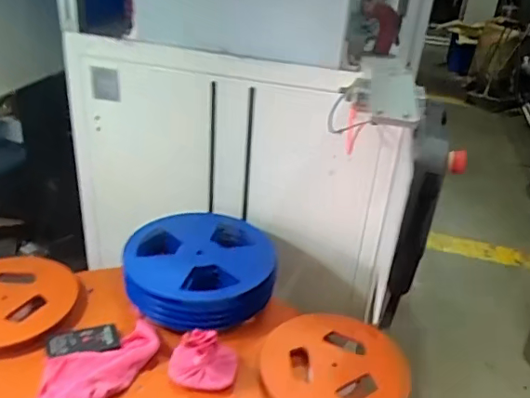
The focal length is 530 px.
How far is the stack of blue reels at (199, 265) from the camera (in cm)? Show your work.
Endpoints: (122, 272), (276, 272)
Real size ≈ 34.5 cm
Apparent size = 276 − 122 = 154 px
Depth = focal length × real size / apparent size = 530 × 34.5 / 154 = 118.7 cm
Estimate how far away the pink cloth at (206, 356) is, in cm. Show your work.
Endpoints: (168, 362), (238, 361)
Real size ≈ 12.6 cm
Apparent size = √((238 − 168)² + (362 − 361)²) = 70 px
Depth = focal length × real size / apparent size = 530 × 12.6 / 70 = 95.4 cm
